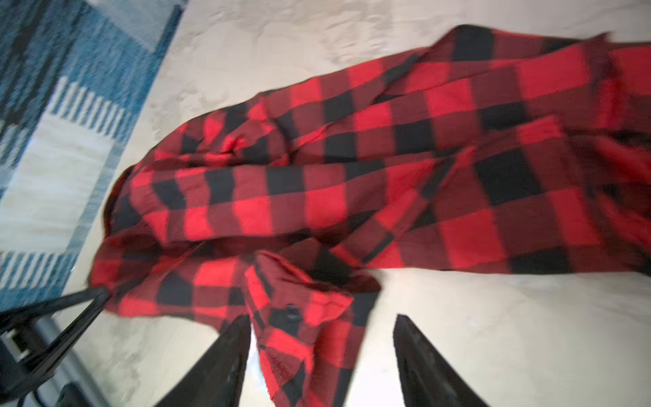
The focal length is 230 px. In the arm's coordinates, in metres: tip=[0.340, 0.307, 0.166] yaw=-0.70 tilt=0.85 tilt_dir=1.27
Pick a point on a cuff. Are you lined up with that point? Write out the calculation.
Cuff: at (300, 313)
Spot straight below the gripper: (380, 299)
Error right in the image ≈ -0.051 m
Error up in the image ≈ -0.006 m
Image right, in the arm's axes = (cos(yaw), sin(yaw)) = (cos(-0.70), sin(-0.70)) = (0.765, -0.644)
Image up, in the arm's axes = (-sin(yaw), cos(yaw)) = (0.644, 0.765)
Move = error right · image right + error up · image up = -0.051 · (0.765, -0.644) + (-0.006) · (0.644, 0.765) = (-0.043, 0.028) m
New position = tip + move = (0.340, 0.307) + (-0.043, 0.028) = (0.297, 0.335) m
Distance to move = √((-0.043)² + 0.028²) = 0.051 m
Lined up (within 0.02 m)? 0.051 ≥ 0.02, so no
